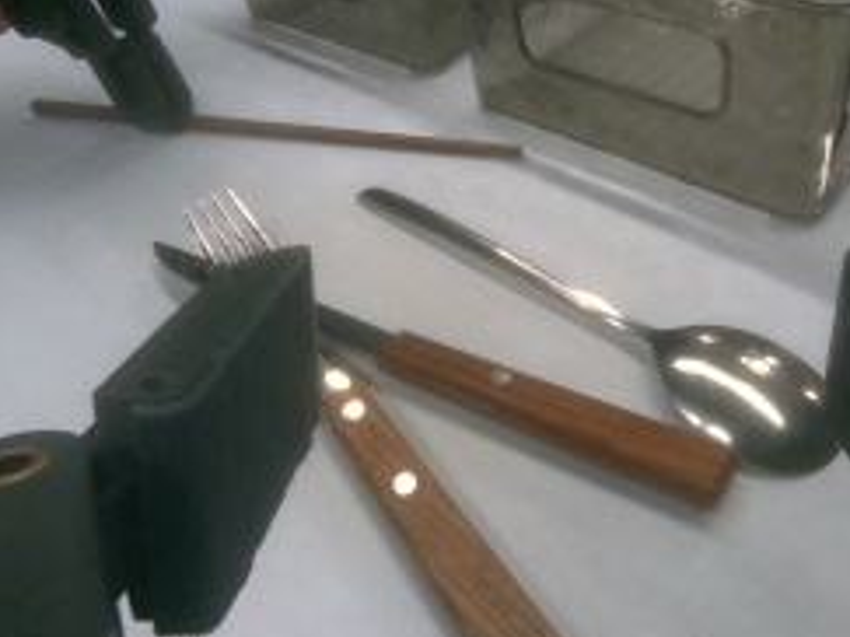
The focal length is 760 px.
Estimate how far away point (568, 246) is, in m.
0.26
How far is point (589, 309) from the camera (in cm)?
23.3
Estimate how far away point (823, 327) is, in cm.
21.8
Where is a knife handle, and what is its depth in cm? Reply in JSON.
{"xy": [648, 449], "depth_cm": 18.1}
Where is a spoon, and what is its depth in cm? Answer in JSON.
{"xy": [743, 386], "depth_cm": 20.5}
